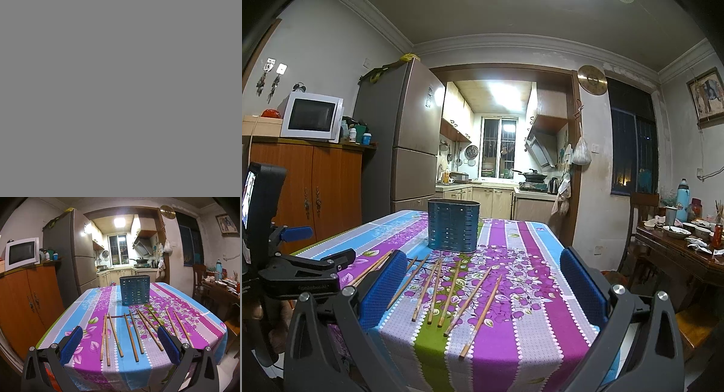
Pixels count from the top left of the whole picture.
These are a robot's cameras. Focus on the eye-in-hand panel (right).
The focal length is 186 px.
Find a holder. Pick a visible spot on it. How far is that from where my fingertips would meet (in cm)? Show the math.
Where the fingertips would meet: pixel (485, 250), depth ≈ 12.9 cm
Holder: pixel (453, 225), depth ≈ 50.3 cm
Ahead = object depth - fingertip depth = 50.3 - 12.9 = 37.4 cm
Right of the fingertips ≈ -8.5 cm
Down from the fingertips ≈ 3.6 cm
Straight-line distance = √(ahead² + right² + down²) = √(37.4² + (-8.5)² + 3.6²) = 38.5 cm
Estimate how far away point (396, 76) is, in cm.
103.8
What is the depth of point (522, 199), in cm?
191.2
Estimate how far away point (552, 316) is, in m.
0.26
